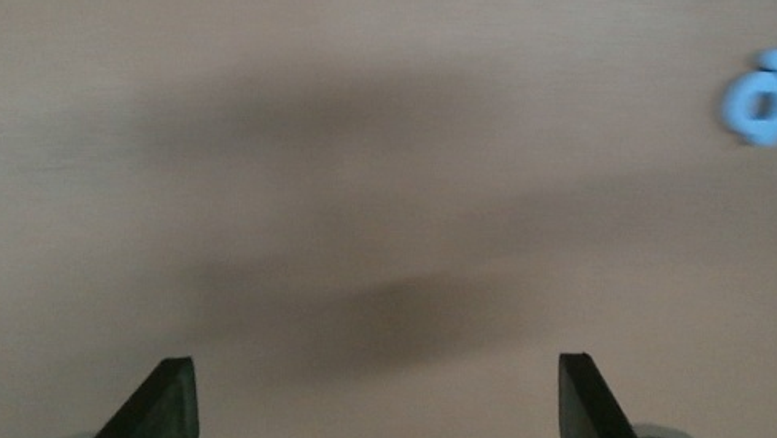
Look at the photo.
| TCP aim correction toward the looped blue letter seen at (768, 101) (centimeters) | right by 14.3, up by 6.6 |
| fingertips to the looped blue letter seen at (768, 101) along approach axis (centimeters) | 7.3 |
